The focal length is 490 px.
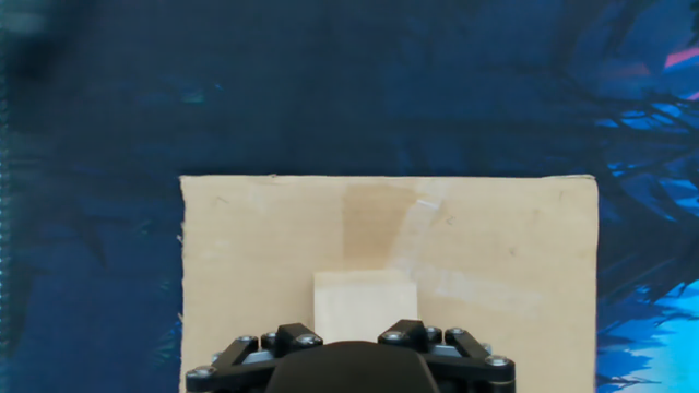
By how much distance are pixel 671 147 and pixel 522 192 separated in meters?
0.122

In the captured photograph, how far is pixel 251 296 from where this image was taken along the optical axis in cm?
33.6

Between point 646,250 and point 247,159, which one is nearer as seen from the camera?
point 247,159

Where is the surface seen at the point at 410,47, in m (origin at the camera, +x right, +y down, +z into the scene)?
(0.040, -0.110, 0.349)

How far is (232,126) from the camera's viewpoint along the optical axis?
33.8 cm

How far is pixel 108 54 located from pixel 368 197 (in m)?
0.198

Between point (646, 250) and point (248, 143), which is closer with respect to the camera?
point (248, 143)

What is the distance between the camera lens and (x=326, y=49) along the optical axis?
0.343 metres

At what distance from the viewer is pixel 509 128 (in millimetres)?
357

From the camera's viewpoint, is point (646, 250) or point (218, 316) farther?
point (646, 250)

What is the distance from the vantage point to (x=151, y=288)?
1.096 feet

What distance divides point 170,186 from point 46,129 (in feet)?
0.288

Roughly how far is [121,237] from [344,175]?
0.510ft

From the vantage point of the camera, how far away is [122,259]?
332 millimetres

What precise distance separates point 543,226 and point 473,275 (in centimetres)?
6.3

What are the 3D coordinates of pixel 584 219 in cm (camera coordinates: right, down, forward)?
(16.8, 1.2, 36.0)

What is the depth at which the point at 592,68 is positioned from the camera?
0.363 metres

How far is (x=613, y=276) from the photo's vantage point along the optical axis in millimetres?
366

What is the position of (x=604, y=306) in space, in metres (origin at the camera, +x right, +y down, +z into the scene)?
(0.185, 0.076, 0.366)

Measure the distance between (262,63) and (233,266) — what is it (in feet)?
0.461

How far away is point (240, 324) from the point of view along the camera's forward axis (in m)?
0.336
